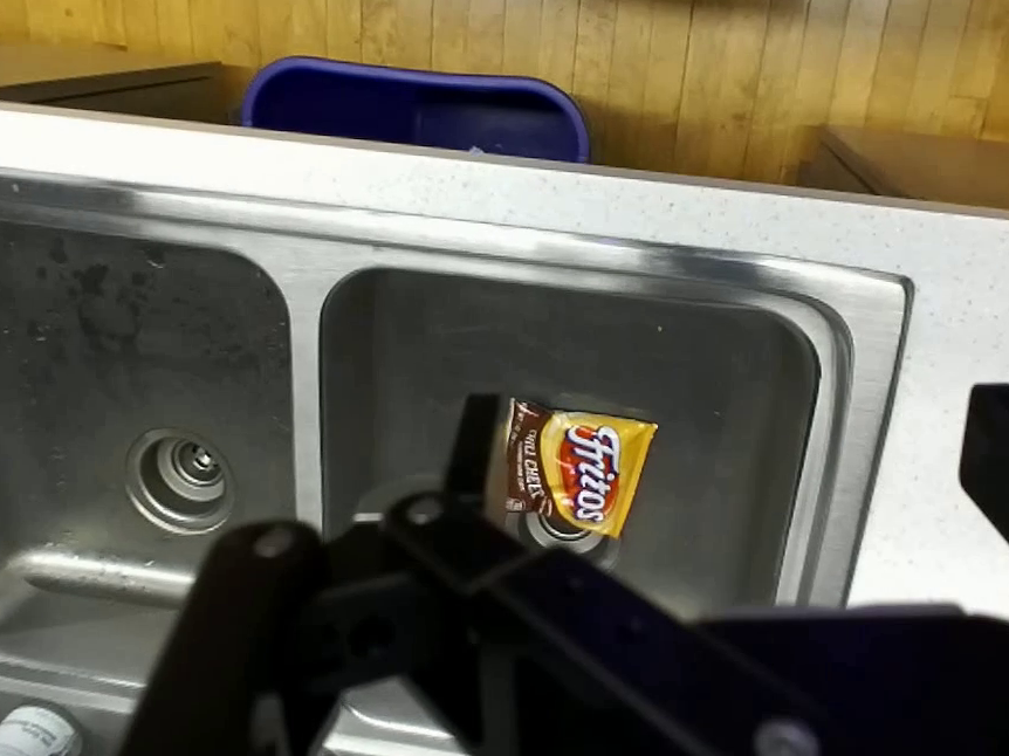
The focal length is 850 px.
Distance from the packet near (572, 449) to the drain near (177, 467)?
about 40.9 centimeters
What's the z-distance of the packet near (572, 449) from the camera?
about 76.9 centimeters
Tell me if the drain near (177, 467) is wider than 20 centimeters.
no
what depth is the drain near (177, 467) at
about 85.9 centimeters
